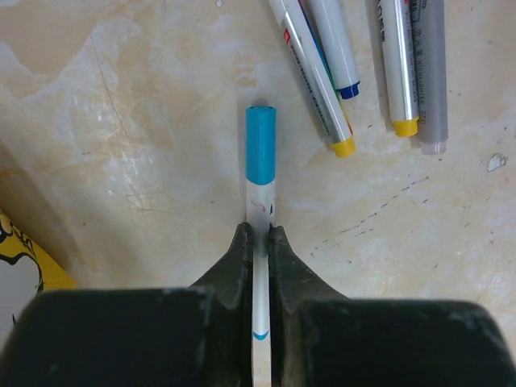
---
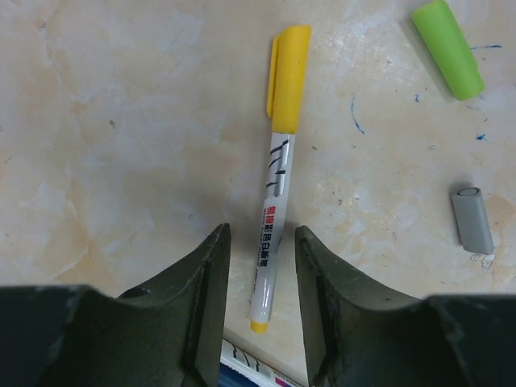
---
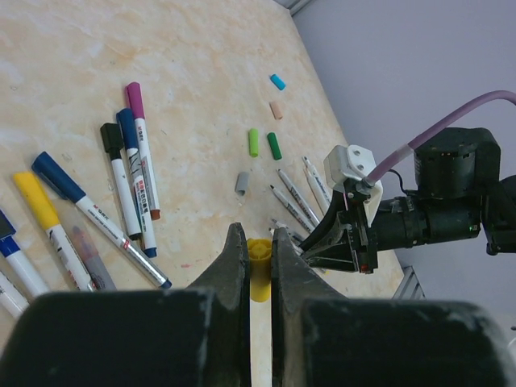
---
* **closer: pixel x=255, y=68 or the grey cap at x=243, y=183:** grey cap at x=243, y=183
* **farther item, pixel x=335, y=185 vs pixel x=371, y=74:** pixel x=371, y=74
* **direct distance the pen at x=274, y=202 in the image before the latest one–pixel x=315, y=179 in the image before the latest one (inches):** 0.9
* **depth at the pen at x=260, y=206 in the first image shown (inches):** 5.3
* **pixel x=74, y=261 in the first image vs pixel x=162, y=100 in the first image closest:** pixel x=162, y=100 in the first image
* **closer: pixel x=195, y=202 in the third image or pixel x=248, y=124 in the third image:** pixel x=195, y=202 in the third image
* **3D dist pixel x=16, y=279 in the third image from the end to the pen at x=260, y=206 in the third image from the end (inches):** 3.8
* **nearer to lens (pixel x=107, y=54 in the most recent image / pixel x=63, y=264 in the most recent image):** pixel x=63, y=264 in the most recent image
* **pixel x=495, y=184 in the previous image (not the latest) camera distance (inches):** 5.8
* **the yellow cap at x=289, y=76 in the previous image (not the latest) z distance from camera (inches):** 5.0
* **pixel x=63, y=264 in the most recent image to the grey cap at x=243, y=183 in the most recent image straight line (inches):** 8.4
